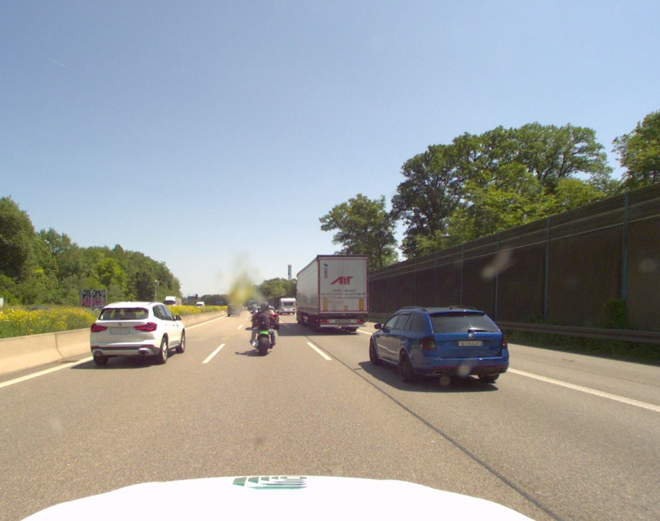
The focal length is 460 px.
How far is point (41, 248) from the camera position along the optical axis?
72.2 metres

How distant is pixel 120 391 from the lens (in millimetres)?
7685

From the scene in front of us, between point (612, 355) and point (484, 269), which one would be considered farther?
point (484, 269)

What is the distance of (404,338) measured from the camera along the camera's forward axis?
917 cm

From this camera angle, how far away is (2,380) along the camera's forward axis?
28.3ft

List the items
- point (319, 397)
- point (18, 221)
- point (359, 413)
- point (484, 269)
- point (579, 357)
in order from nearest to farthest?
point (359, 413) < point (319, 397) < point (579, 357) < point (484, 269) < point (18, 221)

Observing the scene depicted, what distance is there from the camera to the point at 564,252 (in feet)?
63.1

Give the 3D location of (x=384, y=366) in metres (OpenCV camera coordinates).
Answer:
(1.22, 2.58, 11.20)

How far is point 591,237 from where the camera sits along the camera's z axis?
58.7 ft

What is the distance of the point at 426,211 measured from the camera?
8010 cm

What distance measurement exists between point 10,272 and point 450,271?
57.7 m

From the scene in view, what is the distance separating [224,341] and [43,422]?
44.9 feet

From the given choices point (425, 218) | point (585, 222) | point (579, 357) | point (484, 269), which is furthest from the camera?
point (425, 218)

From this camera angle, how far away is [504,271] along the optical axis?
23616 millimetres

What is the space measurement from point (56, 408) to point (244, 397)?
293cm

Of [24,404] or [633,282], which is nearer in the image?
[24,404]

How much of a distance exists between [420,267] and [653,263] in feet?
66.2

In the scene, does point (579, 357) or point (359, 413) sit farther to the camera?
point (579, 357)

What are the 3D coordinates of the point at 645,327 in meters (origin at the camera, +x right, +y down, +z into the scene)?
(9.37, 2.12, 15.33)

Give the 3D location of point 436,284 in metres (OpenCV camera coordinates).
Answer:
(6.81, 1.75, 31.98)

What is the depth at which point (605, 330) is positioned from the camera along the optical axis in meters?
14.8

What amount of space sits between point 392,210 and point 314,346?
2463 inches

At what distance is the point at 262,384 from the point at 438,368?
126 inches
